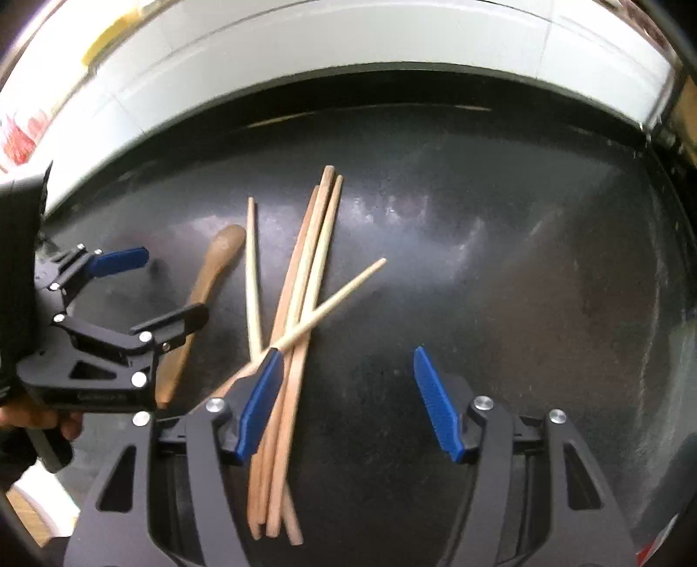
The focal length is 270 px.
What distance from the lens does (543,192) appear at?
160mm

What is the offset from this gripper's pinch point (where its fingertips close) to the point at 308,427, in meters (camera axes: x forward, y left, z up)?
(0.006, 0.025, -0.043)

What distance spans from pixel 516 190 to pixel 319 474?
23.4 centimetres

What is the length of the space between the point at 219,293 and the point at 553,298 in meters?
0.23

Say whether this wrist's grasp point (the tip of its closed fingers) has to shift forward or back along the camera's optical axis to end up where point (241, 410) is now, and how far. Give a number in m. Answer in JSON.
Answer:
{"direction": "back", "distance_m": 0.056}

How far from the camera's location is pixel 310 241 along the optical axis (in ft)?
0.53

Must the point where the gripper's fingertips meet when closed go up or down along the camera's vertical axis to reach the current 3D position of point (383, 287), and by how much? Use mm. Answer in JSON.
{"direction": "up", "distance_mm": 36}

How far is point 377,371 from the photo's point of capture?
0.461ft

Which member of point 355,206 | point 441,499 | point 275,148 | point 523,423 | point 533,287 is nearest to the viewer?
point 523,423

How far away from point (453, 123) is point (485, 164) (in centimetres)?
5.5

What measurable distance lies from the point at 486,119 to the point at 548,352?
0.21 m

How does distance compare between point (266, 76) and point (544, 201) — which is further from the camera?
point (266, 76)

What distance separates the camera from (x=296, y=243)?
0.554 ft

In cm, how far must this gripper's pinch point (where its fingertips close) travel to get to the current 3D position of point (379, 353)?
2.1

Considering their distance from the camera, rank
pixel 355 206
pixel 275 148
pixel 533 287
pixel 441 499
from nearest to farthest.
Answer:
pixel 441 499
pixel 533 287
pixel 355 206
pixel 275 148

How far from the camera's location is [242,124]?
231mm

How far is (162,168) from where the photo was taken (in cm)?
24.3

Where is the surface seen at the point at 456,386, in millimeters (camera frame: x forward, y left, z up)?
(85, -38, -35)

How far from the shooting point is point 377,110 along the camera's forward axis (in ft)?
0.69

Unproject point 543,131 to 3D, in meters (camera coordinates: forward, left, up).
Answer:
(0.181, -0.195, 0.156)

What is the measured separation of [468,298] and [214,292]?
0.17m

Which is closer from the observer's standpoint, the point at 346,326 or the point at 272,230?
the point at 346,326

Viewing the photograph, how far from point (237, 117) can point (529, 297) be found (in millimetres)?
308

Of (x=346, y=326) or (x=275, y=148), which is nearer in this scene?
(x=346, y=326)

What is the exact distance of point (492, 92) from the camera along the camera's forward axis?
6.99 inches

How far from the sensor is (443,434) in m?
0.07

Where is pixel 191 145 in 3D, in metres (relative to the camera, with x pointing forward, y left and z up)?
(0.244, 0.191, 0.169)
